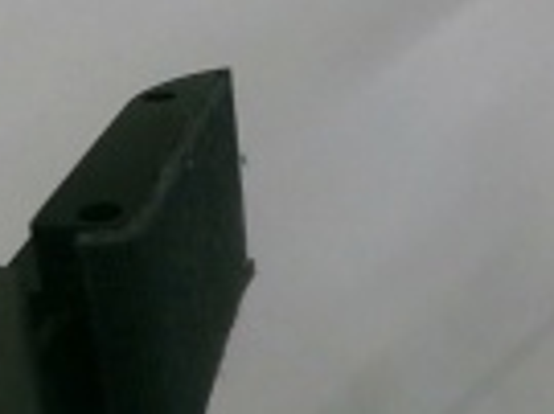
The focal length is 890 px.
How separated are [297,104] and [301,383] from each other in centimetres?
5.7

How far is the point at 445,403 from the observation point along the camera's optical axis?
0.14 meters

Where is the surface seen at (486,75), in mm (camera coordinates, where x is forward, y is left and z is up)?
(173, -42, 26)

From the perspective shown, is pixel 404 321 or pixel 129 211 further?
pixel 404 321

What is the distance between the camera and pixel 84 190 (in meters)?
0.09

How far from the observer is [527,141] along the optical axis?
0.17 metres

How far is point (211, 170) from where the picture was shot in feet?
0.33

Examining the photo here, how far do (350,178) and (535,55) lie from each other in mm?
46

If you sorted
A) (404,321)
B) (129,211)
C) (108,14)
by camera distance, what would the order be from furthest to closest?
(108,14) → (404,321) → (129,211)

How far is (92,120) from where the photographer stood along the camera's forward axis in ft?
0.60

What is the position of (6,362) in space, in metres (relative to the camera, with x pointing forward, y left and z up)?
(0.072, 0.020, -0.012)

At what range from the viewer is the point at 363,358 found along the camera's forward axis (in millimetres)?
151

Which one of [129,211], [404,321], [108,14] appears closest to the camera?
[129,211]

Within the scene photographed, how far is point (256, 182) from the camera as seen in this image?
0.560 ft

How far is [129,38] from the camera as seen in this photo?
0.628ft

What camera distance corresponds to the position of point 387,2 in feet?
0.61

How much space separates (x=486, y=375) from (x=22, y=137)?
101mm

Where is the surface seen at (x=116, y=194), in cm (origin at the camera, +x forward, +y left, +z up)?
(8.6, 1.4, 0.1)

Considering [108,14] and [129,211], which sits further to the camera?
[108,14]

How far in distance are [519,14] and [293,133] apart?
53mm
